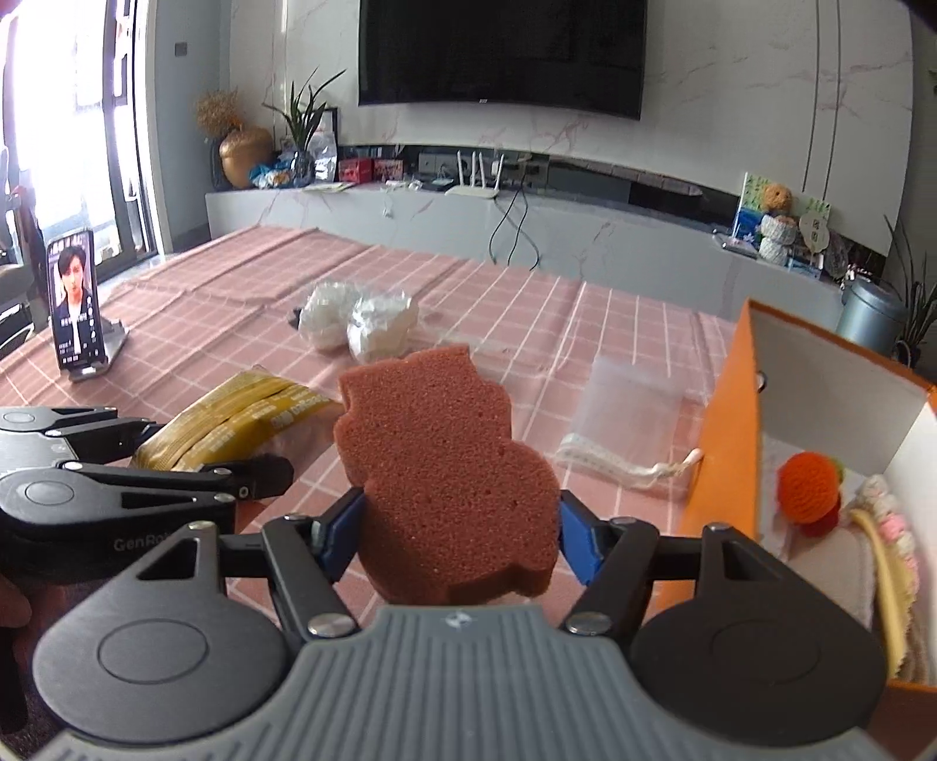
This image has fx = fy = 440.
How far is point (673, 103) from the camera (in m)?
1.248
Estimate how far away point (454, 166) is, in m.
1.738
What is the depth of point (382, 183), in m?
1.812
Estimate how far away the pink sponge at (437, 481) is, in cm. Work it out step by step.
Physical span ≈ 5.7 cm
Opposite edges: (366, 496), (545, 459)
Apparent span = √((545 − 366)² + (496 − 459)²) = 183 px
Distance from the camera = focal length × physical span ÷ apparent span = 440 × 5.7 ÷ 183 = 13.7 cm
